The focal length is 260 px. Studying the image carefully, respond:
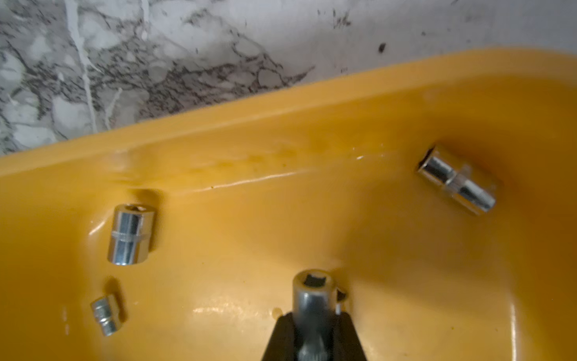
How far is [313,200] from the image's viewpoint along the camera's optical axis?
0.124 meters

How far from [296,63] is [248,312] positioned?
4.70 inches

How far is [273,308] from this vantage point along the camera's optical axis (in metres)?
0.135

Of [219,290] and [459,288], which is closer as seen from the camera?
[459,288]

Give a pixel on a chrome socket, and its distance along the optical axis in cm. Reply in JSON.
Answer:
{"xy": [311, 303], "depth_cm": 7.8}

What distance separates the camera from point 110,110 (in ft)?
0.521

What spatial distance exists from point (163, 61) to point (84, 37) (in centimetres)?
5.2

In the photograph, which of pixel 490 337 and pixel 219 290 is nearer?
pixel 490 337

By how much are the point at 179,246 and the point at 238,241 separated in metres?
0.034

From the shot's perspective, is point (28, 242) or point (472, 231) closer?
point (472, 231)

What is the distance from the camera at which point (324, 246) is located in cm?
12.5

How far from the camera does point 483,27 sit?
0.105 metres

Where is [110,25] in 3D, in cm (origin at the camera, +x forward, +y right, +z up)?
(15.6, -9.7, 7.9)

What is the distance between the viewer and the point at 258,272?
135 millimetres

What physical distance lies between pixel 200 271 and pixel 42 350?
3.13 inches

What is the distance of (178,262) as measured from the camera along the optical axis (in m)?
0.146

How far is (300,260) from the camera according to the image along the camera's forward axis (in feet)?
0.421

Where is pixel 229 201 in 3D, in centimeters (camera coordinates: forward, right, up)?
(13.6, -2.9, -1.0)
